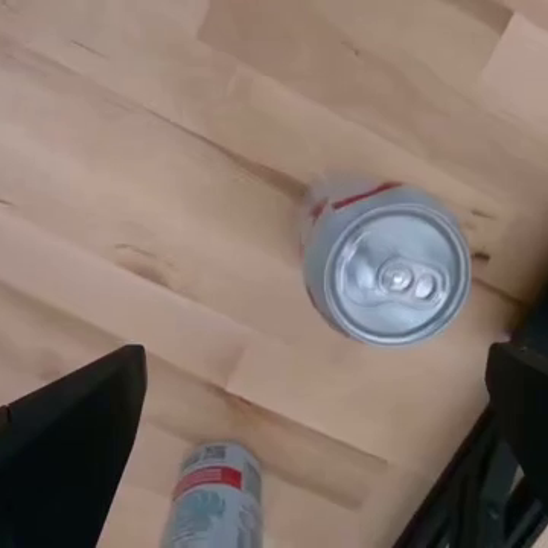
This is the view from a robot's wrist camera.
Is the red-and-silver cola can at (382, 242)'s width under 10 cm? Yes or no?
yes
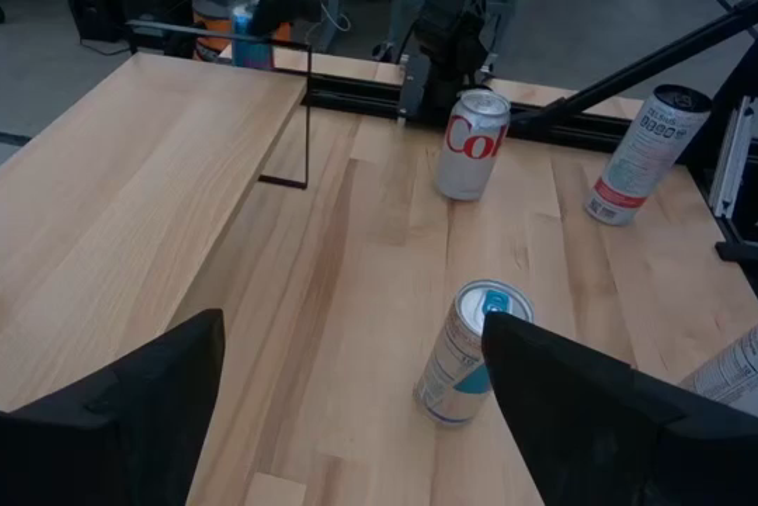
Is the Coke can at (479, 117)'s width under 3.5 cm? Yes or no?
no
